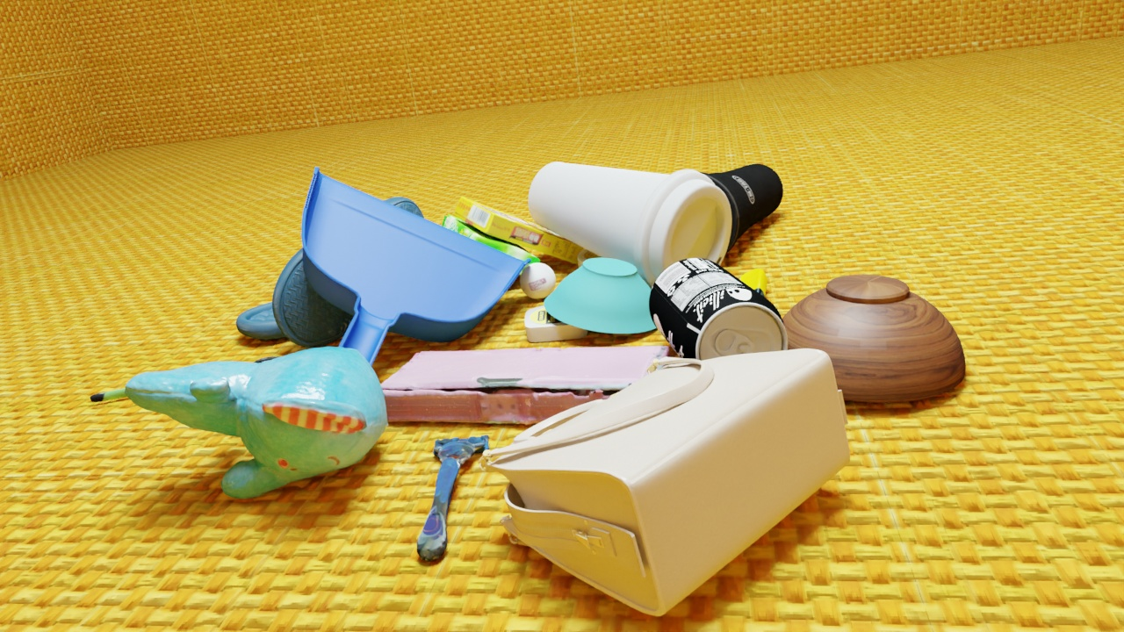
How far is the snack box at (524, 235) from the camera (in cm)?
97.4
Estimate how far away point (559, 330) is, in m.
0.80
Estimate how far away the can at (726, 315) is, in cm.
66.2
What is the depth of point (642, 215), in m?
0.83
